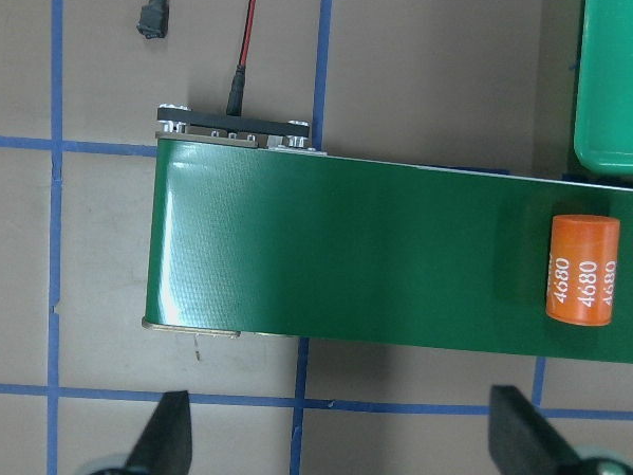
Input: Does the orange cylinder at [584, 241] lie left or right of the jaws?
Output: Right, I think.
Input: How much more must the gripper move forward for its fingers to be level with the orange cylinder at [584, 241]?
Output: Looks like 22.0 cm.
